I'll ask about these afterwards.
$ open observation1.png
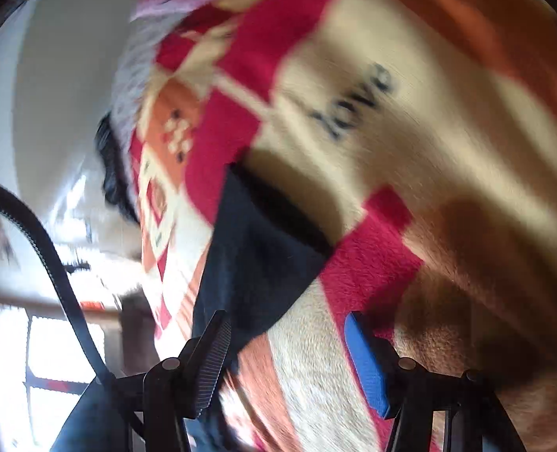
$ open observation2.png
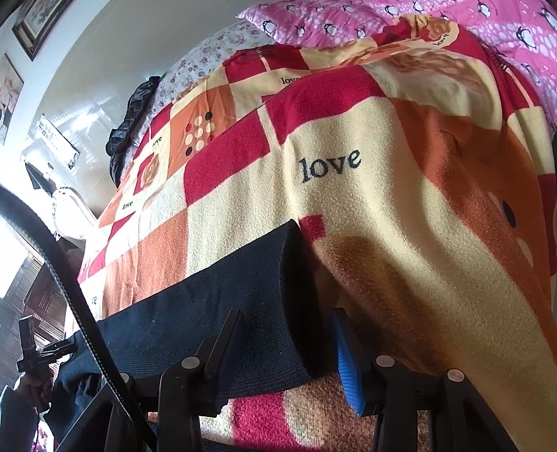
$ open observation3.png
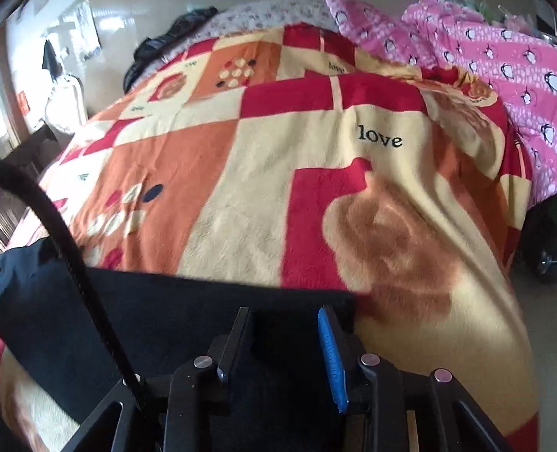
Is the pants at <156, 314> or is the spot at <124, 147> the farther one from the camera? spot at <124, 147>
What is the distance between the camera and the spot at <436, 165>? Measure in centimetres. 21.6
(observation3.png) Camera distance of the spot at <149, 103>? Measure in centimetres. 65.3
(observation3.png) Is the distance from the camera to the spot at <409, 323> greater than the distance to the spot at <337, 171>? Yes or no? No.
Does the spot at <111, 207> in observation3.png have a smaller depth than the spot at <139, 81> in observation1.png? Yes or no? Yes.
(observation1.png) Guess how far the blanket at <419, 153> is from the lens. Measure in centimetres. 8.2
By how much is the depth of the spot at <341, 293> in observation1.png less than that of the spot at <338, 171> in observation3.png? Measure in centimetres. 11.1
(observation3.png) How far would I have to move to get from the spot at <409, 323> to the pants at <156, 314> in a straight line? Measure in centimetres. 15.1
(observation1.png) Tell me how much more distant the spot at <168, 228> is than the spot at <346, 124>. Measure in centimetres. 57.6
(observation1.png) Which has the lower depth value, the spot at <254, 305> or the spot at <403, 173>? spot at <403, 173>
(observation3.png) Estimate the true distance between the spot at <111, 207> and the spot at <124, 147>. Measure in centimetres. 14.5
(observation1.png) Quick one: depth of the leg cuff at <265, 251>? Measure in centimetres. 16.1
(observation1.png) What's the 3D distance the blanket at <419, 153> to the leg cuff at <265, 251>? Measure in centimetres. 11.2
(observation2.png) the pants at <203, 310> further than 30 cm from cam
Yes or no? No.
